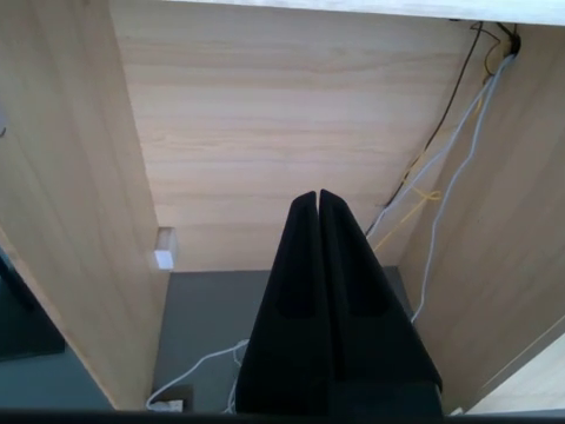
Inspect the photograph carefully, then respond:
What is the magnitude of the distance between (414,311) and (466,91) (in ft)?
1.999

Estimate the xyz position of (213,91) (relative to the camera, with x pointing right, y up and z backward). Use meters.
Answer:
(-0.138, 0.240, -0.789)

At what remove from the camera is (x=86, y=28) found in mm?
585

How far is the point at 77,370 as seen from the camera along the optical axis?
951 millimetres

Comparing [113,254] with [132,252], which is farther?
[132,252]

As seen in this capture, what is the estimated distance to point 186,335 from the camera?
3.464 ft

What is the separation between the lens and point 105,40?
0.658 m

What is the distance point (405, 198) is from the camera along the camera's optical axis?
1.033 m

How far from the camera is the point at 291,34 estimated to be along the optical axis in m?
0.726

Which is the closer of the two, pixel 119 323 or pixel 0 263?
pixel 119 323

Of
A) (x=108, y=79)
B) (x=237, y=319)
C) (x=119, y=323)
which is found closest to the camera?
(x=108, y=79)

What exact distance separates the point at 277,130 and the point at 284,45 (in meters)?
0.184

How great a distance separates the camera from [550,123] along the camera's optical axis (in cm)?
65.6

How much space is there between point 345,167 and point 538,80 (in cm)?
42.2

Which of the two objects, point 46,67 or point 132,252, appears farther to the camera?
point 132,252

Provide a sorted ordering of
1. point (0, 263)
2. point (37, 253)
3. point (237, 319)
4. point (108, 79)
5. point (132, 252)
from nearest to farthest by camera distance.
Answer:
point (37, 253) → point (108, 79) → point (132, 252) → point (0, 263) → point (237, 319)

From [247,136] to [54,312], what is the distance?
1.697ft

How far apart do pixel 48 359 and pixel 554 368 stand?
3.625 ft

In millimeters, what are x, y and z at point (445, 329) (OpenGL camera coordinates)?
(404, -292, -964)

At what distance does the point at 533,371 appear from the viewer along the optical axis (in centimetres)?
73.2

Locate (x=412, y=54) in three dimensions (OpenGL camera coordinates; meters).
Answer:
(0.255, 0.308, -0.773)

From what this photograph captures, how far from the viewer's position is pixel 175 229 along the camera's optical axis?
3.451ft

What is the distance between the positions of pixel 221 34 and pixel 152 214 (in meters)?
0.462
